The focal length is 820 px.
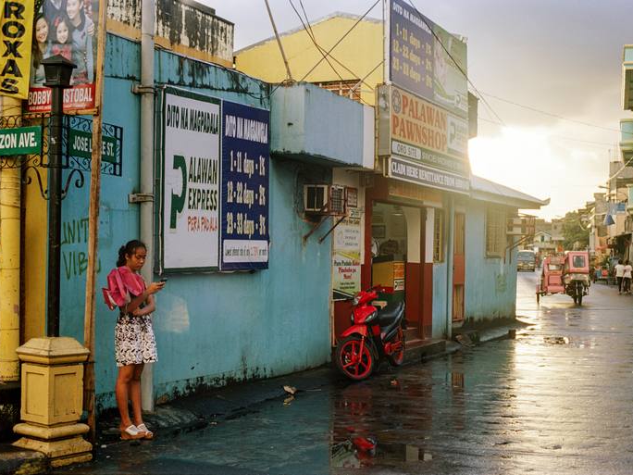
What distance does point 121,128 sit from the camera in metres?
8.67

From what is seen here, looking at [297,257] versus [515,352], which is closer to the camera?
[297,257]

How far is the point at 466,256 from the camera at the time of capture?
64.2ft

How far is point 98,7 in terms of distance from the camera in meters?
7.45

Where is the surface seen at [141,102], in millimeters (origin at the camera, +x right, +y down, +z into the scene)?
(-1886, -1453, 8875)

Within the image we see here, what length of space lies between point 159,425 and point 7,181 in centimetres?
280

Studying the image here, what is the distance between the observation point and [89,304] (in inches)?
289

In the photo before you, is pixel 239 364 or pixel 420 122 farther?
pixel 420 122

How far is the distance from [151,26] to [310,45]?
320 inches

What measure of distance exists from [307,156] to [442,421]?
4.20m

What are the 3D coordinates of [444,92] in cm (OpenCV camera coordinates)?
(252, -285, 1610)

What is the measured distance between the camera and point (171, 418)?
8.57m

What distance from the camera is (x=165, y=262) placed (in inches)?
358

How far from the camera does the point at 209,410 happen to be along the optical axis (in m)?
9.20

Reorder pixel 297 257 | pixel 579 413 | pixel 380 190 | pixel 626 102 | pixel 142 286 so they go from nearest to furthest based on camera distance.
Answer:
pixel 142 286 < pixel 579 413 < pixel 297 257 < pixel 380 190 < pixel 626 102

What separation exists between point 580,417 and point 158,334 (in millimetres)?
4847

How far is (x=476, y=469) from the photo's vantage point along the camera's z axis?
6831 mm

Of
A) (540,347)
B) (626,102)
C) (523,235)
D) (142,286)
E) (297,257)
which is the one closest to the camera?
(142,286)

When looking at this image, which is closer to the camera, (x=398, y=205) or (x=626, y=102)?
(x=398, y=205)

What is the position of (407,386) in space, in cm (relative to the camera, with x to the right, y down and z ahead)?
(129, 210, 1159)

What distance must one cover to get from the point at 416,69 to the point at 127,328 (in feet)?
28.7

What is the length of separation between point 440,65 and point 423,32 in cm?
103

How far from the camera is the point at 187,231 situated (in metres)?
9.43
